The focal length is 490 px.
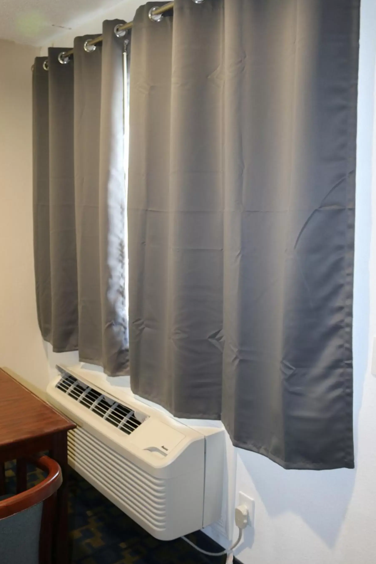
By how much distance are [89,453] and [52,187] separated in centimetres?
132

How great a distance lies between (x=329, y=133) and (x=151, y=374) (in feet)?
3.80

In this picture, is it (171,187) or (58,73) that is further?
(58,73)

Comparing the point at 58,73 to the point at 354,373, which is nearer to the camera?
the point at 354,373

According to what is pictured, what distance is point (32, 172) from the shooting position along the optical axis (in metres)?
2.81

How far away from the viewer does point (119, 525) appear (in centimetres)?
219

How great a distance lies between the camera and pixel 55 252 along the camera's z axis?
253 cm

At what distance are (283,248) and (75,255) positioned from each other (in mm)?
1371

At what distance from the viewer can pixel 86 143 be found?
227cm

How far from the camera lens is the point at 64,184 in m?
2.50

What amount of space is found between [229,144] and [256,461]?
1109mm

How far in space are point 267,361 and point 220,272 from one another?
35cm

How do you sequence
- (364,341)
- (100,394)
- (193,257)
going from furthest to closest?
(100,394)
(193,257)
(364,341)

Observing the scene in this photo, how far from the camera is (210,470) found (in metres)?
1.85

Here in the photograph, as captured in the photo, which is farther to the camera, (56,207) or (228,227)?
(56,207)

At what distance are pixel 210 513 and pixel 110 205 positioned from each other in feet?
4.33

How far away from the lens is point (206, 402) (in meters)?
1.77

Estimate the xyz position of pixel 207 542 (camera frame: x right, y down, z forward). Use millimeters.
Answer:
(79, 1074, 1992)

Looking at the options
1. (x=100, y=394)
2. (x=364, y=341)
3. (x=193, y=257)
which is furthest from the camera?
(x=100, y=394)

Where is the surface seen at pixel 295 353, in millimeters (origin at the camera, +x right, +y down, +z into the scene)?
(311, 208, 1407)

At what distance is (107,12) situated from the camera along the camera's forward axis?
234cm

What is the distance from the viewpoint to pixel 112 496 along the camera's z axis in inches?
79.4

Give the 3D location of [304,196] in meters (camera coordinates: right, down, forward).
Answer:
(0.32, -0.23, 1.34)
